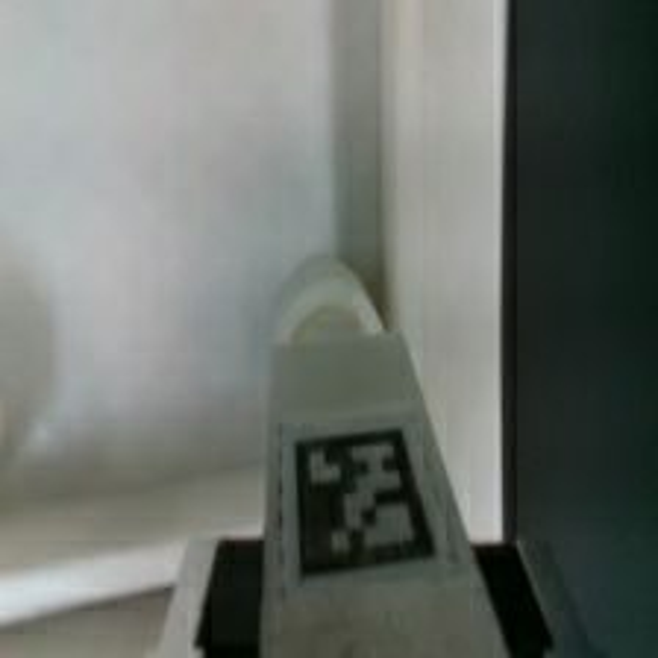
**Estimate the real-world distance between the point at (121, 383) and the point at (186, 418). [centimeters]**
2.0 cm

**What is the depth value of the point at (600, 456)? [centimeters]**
15.7 cm

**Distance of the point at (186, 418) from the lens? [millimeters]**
143 mm

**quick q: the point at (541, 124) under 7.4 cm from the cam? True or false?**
False

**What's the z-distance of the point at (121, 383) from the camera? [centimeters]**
14.0 cm

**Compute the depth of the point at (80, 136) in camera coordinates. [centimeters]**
13.2 cm

